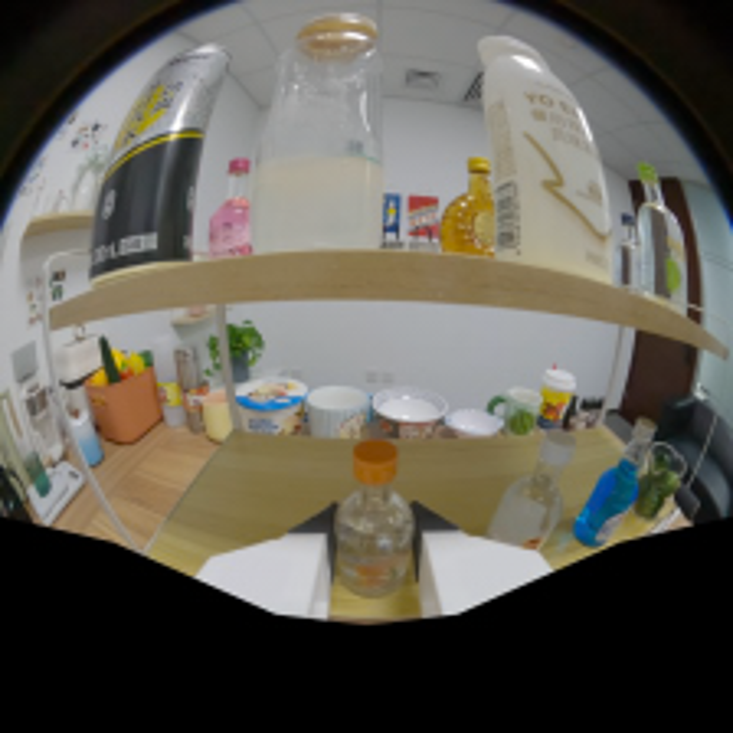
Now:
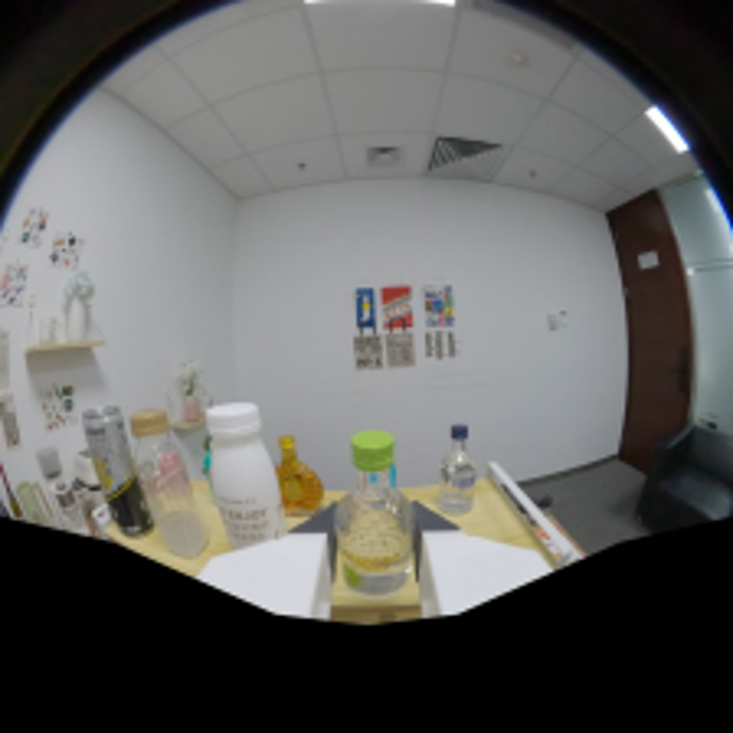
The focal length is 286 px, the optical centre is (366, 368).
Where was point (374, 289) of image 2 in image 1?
[401, 196]
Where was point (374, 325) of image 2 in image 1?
[398, 231]
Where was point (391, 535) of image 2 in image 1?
moved
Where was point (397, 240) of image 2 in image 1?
[428, 154]
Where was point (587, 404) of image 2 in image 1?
[597, 350]
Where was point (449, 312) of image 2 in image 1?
hidden
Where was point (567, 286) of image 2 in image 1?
hidden
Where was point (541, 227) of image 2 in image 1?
hidden
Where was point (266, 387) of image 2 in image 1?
hidden
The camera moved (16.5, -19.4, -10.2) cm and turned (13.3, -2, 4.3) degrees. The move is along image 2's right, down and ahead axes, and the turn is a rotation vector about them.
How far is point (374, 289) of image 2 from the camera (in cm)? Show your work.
In image 1: (401, 196)
Lens distortion: too large to triangulate
Estimated depth ~ 195.4 cm
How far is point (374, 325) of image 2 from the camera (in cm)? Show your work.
In image 1: (398, 231)
Lens distortion: too large to triangulate
Estimated depth ~ 197.0 cm
